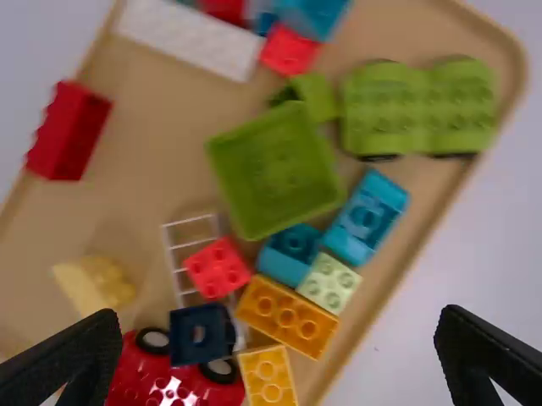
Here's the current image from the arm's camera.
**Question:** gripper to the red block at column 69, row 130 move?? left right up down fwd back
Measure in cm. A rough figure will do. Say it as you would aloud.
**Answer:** Left by thirteen centimetres, up by two centimetres, forward by fourteen centimetres

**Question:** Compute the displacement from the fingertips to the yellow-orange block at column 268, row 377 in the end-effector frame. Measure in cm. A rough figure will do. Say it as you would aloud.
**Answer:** Left by one centimetre, down by thirteen centimetres, forward by eight centimetres

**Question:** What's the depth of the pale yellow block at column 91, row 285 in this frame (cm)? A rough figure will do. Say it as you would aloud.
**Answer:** Twenty-two centimetres

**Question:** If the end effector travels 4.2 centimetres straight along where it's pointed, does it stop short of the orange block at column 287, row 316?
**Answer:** Yes

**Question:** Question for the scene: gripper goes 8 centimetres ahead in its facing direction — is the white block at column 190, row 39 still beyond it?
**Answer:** Yes

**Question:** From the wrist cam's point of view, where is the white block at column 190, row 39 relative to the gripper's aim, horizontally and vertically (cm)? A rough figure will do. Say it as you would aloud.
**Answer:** Left by six centimetres, up by eight centimetres

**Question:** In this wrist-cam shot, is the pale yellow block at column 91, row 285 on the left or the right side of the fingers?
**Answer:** Left

